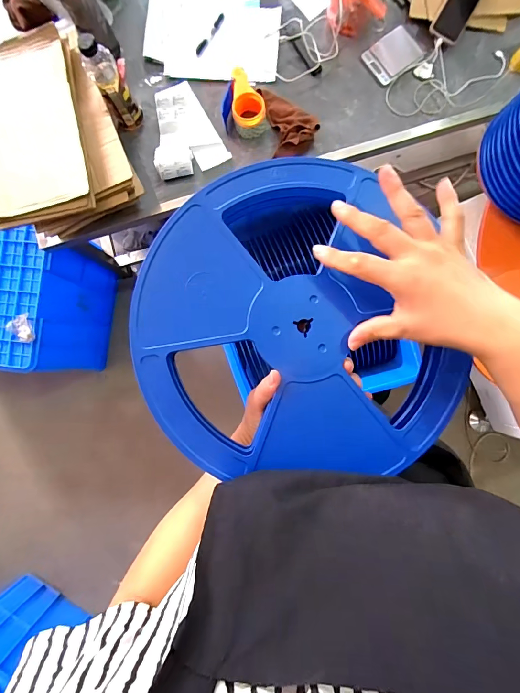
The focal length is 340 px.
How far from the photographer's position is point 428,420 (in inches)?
12.77

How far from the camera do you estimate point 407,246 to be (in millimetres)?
278

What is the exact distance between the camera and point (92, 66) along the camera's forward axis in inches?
29.88

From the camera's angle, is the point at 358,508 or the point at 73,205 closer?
the point at 358,508

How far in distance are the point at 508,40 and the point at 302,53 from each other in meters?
0.521

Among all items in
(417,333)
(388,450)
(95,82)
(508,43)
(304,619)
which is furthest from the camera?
(508,43)

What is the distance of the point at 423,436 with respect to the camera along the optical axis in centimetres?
32.2

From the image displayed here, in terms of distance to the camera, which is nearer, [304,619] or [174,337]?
[304,619]

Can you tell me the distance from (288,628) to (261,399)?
0.605 ft

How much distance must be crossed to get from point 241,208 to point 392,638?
0.336 meters

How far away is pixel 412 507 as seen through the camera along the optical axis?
0.243 meters

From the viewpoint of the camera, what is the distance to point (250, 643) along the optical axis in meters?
0.186

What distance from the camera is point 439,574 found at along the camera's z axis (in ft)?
0.644

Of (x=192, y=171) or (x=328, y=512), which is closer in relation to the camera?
(x=328, y=512)

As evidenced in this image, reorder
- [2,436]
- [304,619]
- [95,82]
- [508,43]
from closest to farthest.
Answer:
1. [304,619]
2. [95,82]
3. [508,43]
4. [2,436]

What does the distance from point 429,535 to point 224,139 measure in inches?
38.59

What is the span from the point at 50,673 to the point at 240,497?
18.3 cm

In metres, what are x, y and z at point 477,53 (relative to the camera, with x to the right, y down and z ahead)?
(0.556, -0.749, 0.869)

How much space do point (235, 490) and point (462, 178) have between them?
1.448 meters

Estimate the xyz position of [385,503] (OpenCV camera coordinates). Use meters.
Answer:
(0.093, 0.117, 0.253)

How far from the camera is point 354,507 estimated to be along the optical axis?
0.253 meters

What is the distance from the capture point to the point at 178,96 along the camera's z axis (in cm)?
88.6

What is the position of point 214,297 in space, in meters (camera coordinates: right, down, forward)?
(-0.044, -0.047, 0.327)
